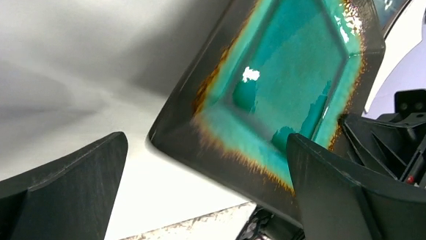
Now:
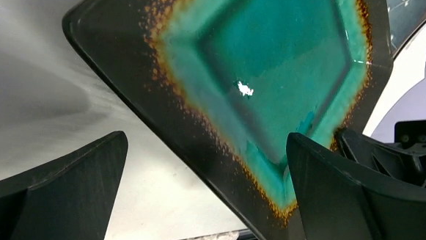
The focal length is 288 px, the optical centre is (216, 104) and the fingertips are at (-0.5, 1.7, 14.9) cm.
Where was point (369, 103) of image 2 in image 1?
[367, 86]
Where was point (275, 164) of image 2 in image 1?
[283, 150]
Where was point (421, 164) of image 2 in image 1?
[415, 133]
